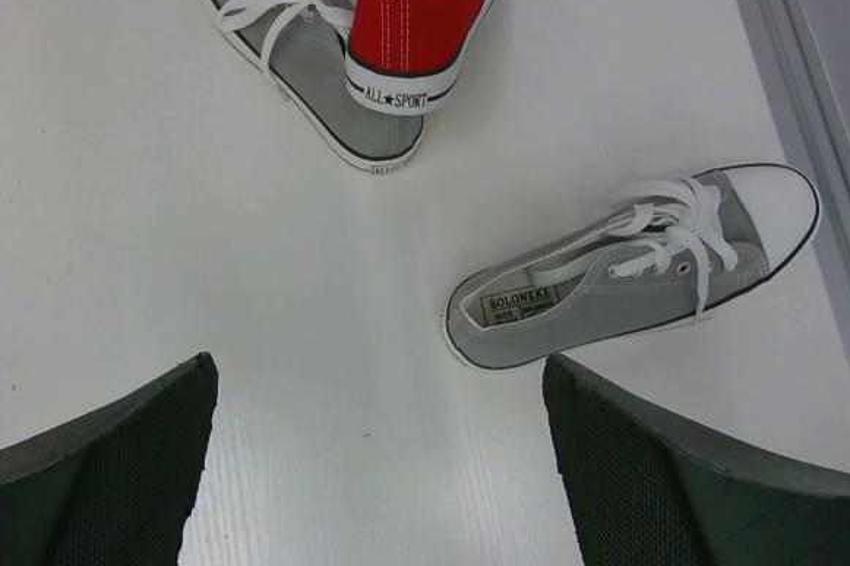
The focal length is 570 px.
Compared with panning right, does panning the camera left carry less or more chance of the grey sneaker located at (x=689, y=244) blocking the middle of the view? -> less
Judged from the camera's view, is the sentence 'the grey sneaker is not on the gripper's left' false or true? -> true
